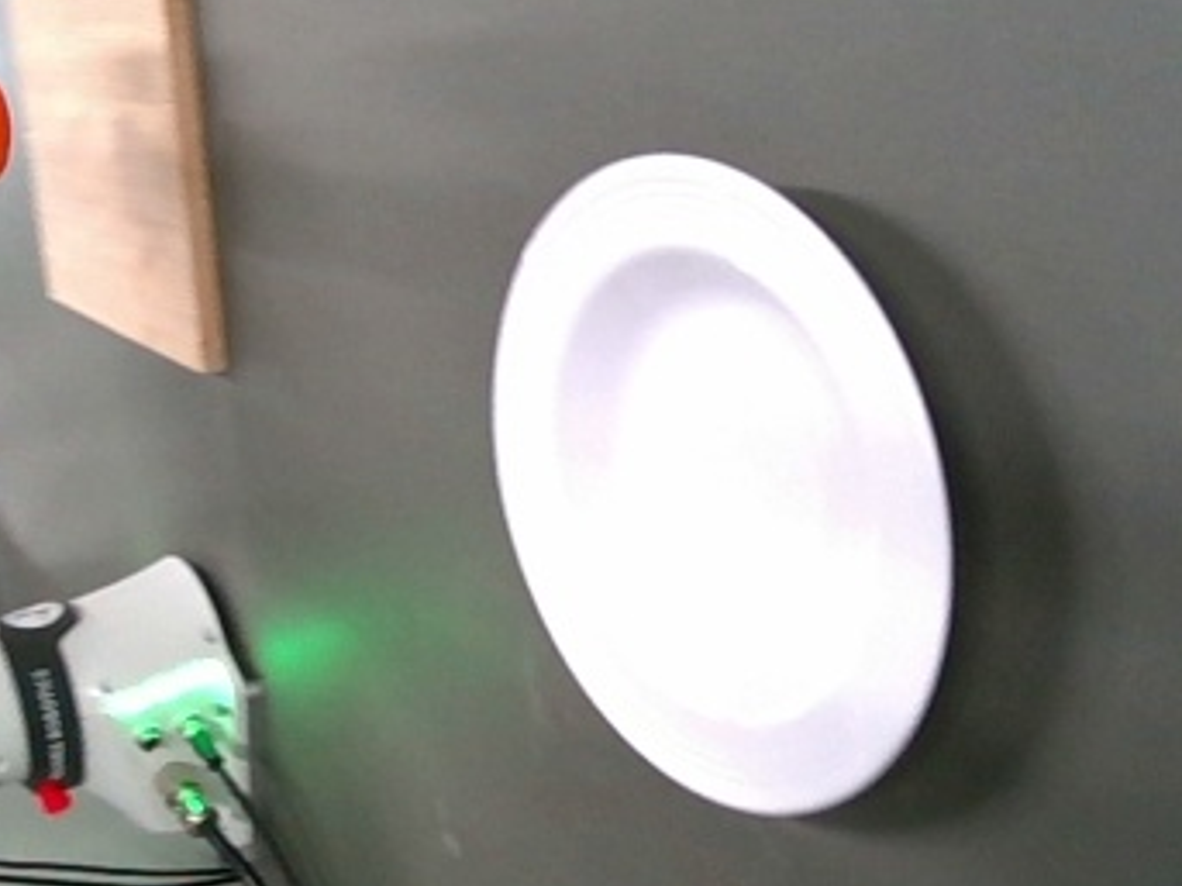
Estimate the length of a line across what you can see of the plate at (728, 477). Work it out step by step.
Real span ≈ 21.3 cm
Edge pixels: (616, 163), (830, 807)
Span in the image = √((830 - 616)² + (807 - 163)²) = 679 px
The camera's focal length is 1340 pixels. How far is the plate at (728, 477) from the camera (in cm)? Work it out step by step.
Distance from the camera = focal length × real span / span in the image = 1340 × 21.3 / 679 = 42.0 cm
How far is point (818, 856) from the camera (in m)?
0.468
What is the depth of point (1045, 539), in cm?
36.4
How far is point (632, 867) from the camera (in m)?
0.569
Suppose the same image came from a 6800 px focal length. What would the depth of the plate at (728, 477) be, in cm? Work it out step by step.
Distance from the camera = focal length × real span / span in the image = 6800 × 21.3 / 679 = 213.3 cm
